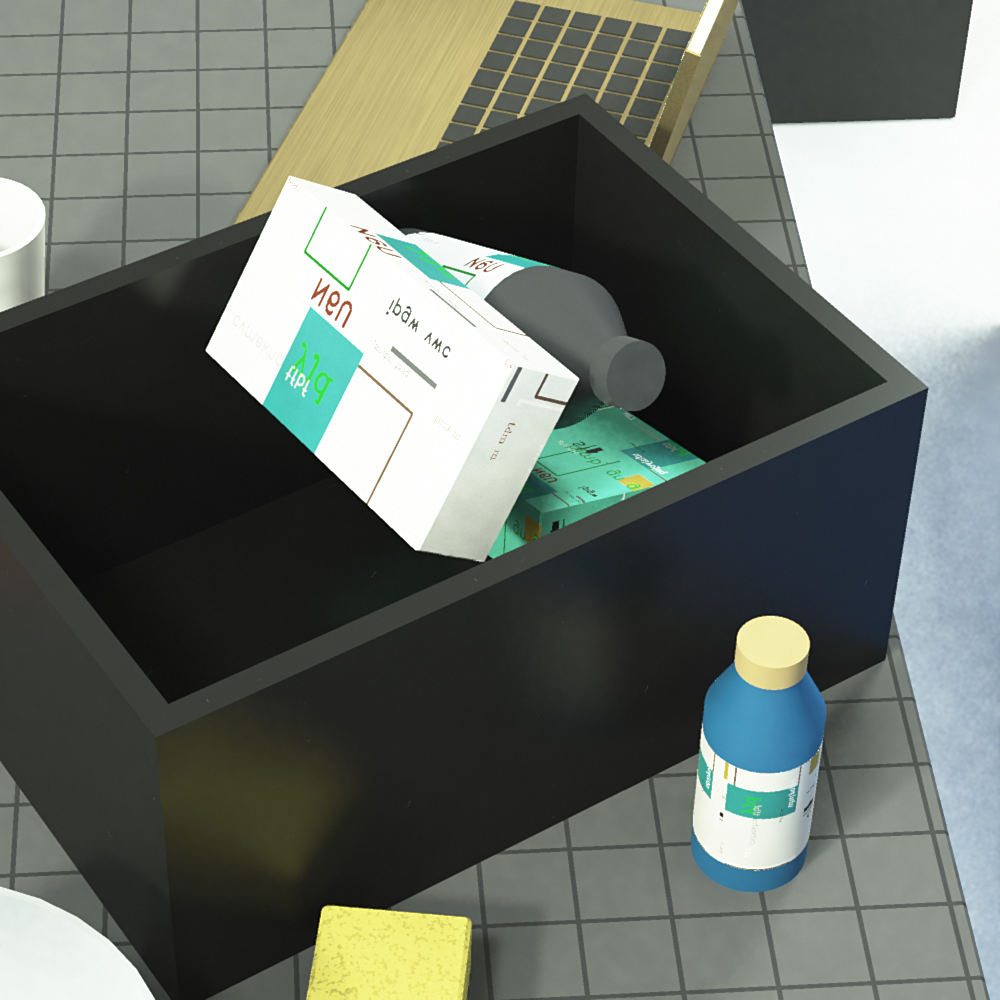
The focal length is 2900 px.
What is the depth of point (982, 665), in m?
2.217
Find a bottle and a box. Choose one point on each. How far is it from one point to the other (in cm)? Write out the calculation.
Bottle: pixel (759, 761), depth ≈ 121.1 cm
Box: pixel (390, 370), depth ≈ 123.3 cm
Gap across the image ≈ 22.5 cm
Depth gap = 123.3 - 121.1 = 2.2 cm
Total distance = √(gap across the image² + depth gap²) = √(22.5² + 2.2²) = 22.6 cm
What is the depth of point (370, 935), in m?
1.199
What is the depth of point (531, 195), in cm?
141.7
